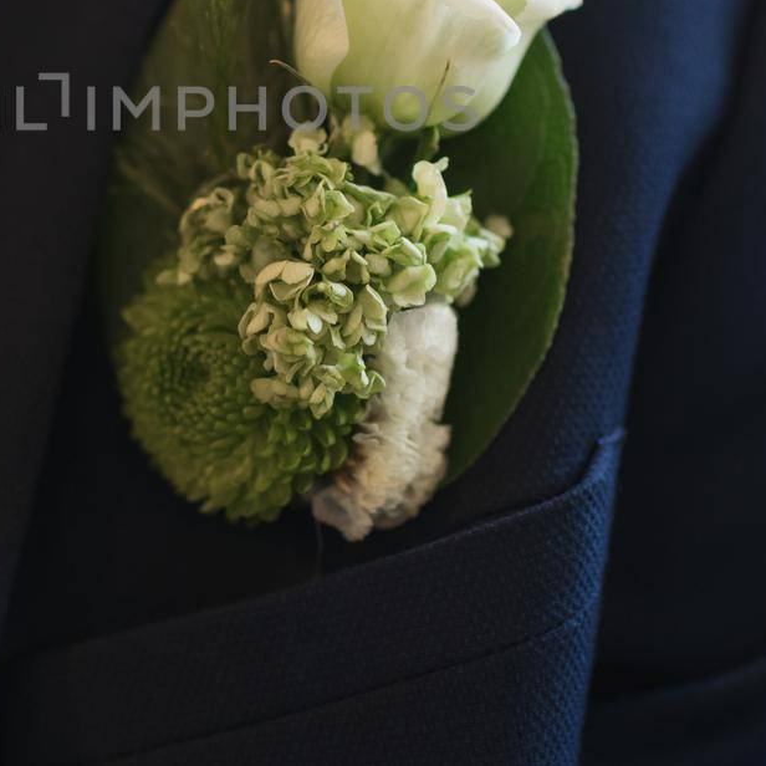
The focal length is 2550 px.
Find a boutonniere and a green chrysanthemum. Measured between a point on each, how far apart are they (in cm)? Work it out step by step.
Boutonniere: pixel (338, 144), depth: about 44.6 cm
Green chrysanthemum: pixel (219, 404), depth: about 45.3 cm
Difference in the image plane: about 5.1 cm
Depth difference = 45.3 - 44.6 = 0.7 cm
Distance = sqrt(difference in the image plane^2 + depth difference^2) = sqrt(5.1^2 + 0.7^2) = 5.1 cm
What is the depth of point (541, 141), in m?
0.47
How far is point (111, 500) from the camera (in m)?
0.51
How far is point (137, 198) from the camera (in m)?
0.49
